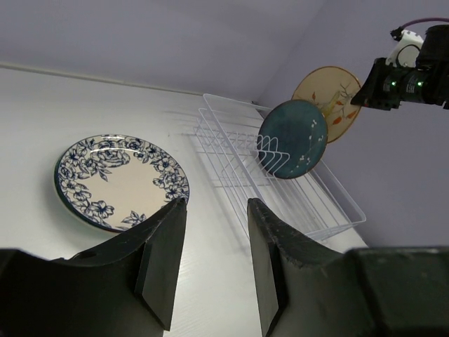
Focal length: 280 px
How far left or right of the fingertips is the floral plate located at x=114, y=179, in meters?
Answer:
Best guess: 0.183 m left.
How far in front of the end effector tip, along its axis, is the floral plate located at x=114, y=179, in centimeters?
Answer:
Close to 20.2 cm.
